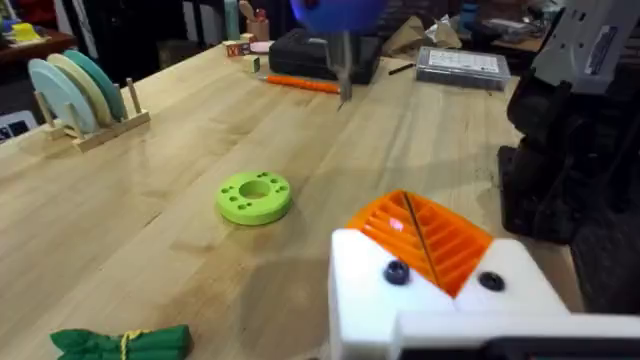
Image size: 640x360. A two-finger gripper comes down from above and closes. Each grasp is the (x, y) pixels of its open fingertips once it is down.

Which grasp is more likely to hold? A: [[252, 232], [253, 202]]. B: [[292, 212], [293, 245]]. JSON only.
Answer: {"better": "A", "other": "finger_hits_object"}

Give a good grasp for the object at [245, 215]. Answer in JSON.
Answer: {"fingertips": [[249, 238], [255, 198]]}

